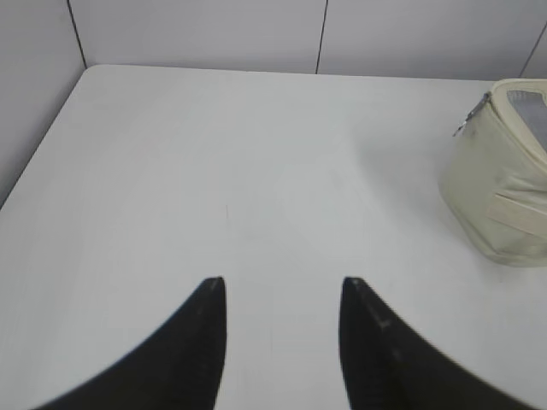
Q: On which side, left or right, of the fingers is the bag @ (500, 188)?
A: Right
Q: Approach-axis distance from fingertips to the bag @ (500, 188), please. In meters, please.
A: 0.224 m
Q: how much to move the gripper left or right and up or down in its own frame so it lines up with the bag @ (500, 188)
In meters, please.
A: Right: 0.179 m and down: 0.044 m
